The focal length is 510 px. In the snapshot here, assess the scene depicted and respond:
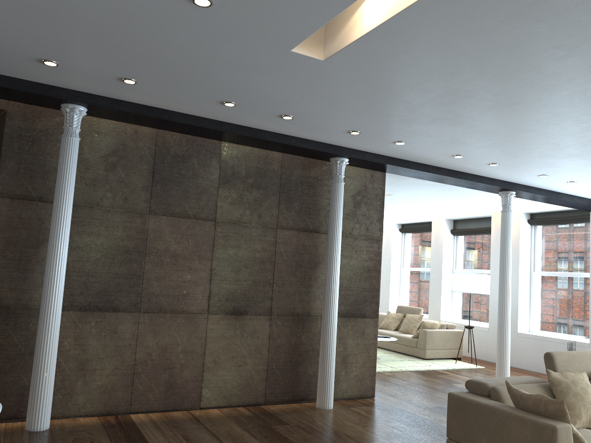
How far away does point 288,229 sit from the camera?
6030 millimetres

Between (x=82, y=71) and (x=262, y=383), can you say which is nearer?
(x=82, y=71)

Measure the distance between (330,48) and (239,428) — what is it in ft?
11.5

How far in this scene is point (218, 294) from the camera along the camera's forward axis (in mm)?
5569

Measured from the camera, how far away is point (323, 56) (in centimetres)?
361

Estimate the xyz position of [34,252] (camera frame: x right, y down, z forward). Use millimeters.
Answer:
(-2424, 287, 4750)

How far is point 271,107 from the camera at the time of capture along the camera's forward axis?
471cm

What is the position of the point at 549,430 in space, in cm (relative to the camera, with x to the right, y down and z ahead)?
(173, 142, 348)

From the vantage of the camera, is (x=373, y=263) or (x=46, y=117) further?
(x=373, y=263)

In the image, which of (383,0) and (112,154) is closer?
(383,0)

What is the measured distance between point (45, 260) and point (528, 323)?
8.72 metres

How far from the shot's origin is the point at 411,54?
11.2 ft

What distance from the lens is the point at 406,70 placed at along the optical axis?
3.68m

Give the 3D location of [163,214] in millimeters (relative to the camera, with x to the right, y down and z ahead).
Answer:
(-1375, -69, 5337)

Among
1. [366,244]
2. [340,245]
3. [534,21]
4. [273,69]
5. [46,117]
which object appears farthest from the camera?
[366,244]

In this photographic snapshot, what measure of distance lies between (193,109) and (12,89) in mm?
1540

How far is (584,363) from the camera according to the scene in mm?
4766

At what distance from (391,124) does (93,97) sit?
280 cm

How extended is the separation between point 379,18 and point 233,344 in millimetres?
3806

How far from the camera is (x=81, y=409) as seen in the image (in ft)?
15.9

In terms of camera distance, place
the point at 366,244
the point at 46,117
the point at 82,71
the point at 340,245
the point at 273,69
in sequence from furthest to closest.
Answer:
the point at 366,244 > the point at 340,245 > the point at 46,117 > the point at 82,71 > the point at 273,69

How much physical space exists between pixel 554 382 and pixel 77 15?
458 centimetres

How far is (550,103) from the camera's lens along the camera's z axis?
4.14 meters
